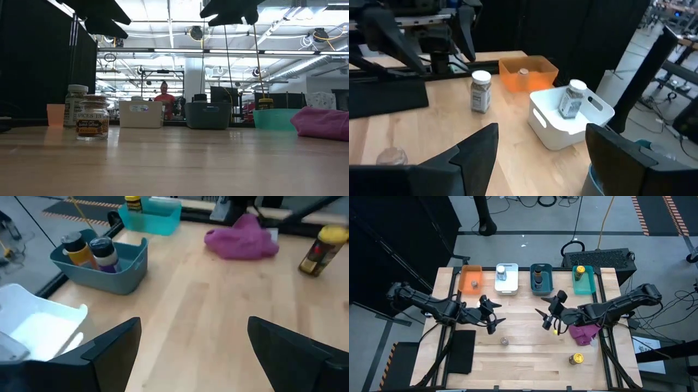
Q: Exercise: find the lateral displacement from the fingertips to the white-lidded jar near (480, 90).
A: 119 millimetres left
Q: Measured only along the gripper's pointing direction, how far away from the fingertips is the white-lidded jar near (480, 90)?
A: 309 millimetres
